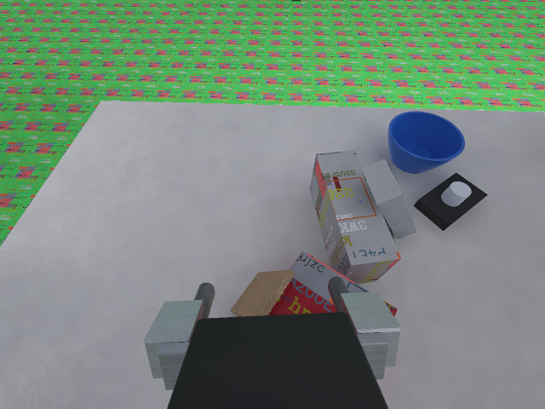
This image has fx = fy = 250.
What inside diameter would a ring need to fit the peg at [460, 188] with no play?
~0.8 inches

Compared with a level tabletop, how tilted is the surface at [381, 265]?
~90°

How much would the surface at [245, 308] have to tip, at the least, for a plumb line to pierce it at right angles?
~62°

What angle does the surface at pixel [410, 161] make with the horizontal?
~70°

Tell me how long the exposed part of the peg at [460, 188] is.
~0.8 inches

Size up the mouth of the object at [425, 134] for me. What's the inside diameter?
~3.3 inches

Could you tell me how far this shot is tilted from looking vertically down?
~33°

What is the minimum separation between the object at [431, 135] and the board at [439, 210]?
~0.7 inches

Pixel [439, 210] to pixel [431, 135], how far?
~4.7 inches

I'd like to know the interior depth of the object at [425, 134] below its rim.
~1.6 inches

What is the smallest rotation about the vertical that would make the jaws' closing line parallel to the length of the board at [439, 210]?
~32°

